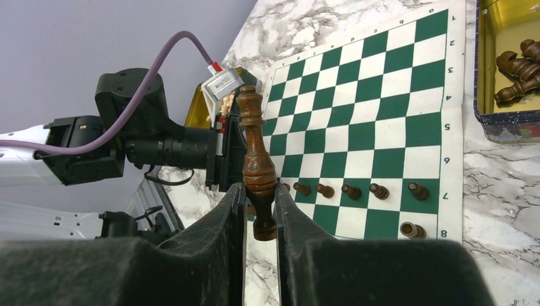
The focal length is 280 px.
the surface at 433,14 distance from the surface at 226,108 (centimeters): 29.5
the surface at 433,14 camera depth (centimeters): 35.4
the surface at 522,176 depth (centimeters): 24.0
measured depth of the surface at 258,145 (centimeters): 13.8
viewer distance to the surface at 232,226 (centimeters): 9.3
